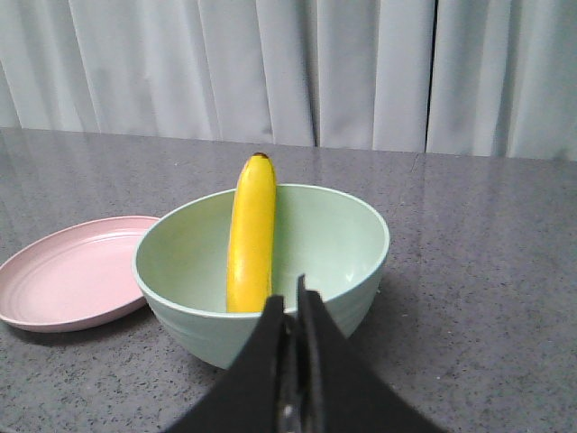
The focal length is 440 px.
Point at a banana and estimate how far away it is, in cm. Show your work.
Position in the image: (249, 266)
Edges: (230, 231), (272, 233)
Apparent size = sqrt((272 - 230)^2 + (233 - 231)^2) = 42 px
Physical size: about 3.8 cm
Depth = focal length * physical size / apparent size = 440 * 3.8 / 42 = 39.8 cm
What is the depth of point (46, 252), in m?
0.514
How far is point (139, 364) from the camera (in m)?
0.367
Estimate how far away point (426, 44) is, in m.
0.692
